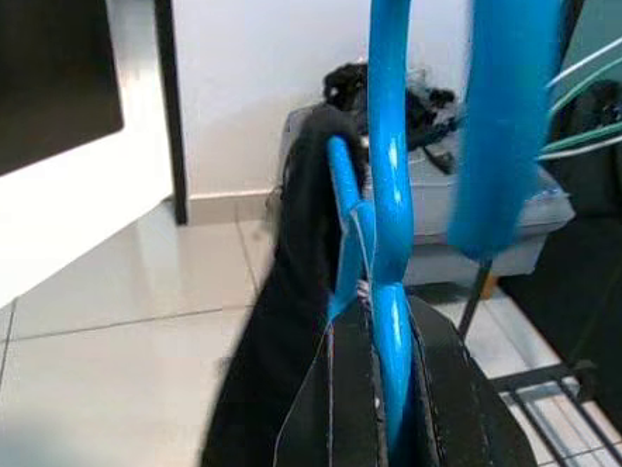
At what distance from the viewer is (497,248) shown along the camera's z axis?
0.065m

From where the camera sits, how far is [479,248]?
66mm

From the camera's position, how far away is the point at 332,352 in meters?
0.081

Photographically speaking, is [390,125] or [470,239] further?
[390,125]

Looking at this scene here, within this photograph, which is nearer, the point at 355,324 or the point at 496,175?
the point at 496,175

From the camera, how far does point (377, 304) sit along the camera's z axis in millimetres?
83

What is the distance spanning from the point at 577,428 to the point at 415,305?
1.080 m

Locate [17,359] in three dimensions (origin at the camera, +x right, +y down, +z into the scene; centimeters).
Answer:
(-55.3, 23.8, 109.2)

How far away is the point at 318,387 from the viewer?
0.250ft

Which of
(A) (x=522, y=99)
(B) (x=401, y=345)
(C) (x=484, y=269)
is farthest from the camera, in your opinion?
(C) (x=484, y=269)

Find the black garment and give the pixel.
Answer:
(286,331)

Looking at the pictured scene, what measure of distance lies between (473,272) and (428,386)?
3.615 ft

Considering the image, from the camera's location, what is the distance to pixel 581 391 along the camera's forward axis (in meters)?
1.041

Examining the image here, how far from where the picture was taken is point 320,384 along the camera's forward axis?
0.077m

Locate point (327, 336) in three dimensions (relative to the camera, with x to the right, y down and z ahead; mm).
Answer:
(3, 15, 84)

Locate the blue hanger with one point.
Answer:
(386, 190)

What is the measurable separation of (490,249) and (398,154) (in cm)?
2.6

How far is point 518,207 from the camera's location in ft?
0.209

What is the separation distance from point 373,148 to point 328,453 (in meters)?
0.045
